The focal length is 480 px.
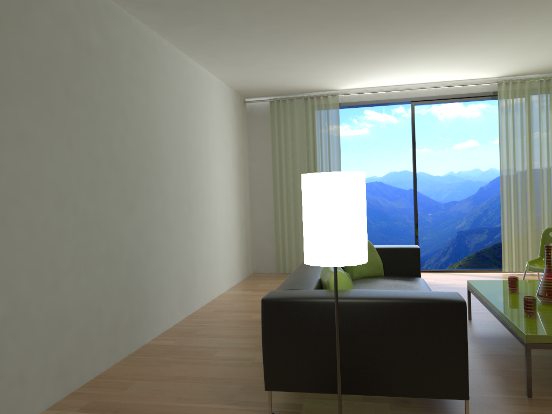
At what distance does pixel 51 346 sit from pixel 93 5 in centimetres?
225

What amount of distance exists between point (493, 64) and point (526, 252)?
8.32 feet

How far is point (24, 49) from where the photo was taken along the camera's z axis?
2.61 m

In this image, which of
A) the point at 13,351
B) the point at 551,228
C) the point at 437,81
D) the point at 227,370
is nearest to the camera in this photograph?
the point at 13,351

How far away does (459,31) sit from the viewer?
448 centimetres

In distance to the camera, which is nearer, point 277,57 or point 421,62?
point 277,57

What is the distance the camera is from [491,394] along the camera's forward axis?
105 inches

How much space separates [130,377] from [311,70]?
4.00m

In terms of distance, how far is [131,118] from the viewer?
148 inches

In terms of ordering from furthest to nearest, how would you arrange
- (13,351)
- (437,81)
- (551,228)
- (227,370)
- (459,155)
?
(459,155)
(437,81)
(551,228)
(227,370)
(13,351)

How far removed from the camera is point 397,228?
12859mm

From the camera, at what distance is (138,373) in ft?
10.5

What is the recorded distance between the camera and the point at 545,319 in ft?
9.48

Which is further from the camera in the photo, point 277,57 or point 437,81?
point 437,81

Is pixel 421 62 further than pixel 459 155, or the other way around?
pixel 459 155

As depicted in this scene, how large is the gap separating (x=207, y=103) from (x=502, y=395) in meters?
4.16

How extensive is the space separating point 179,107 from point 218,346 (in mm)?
2327

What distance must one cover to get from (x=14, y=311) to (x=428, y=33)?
13.4 ft

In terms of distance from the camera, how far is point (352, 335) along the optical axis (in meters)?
2.37

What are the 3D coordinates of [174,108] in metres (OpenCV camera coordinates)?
(-0.97, -0.94, 4.58)

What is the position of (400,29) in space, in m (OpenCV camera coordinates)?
(1.14, -1.62, 4.36)

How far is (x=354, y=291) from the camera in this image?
2528mm

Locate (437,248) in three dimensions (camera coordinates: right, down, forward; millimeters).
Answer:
(4286, 1091, 12647)
